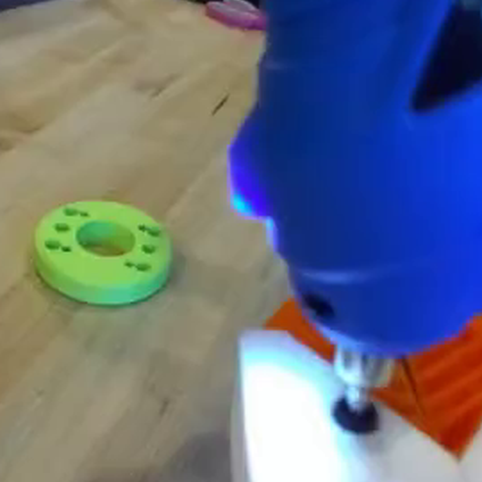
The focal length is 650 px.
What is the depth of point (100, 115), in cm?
58.8
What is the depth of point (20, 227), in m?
0.44
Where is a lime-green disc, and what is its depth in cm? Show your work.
Position in the image: (102, 245)
Opposite edges: (34, 253), (172, 253)
Size in pixels = 172 - 34 = 138 px
Actual size ≈ 8.5 cm
Distance from the camera = focal length * actual size / size in pixels = 650 * 8.5 / 138 = 40.0 cm
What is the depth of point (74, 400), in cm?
33.8
